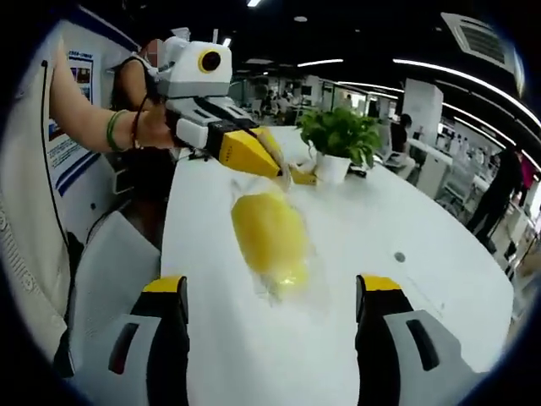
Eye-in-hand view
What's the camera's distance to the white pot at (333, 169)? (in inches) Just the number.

26.9

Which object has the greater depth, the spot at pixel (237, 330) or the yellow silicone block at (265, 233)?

spot at pixel (237, 330)

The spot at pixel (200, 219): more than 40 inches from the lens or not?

no

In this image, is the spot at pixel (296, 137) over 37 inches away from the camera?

yes

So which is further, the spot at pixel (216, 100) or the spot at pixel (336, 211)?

spot at pixel (336, 211)

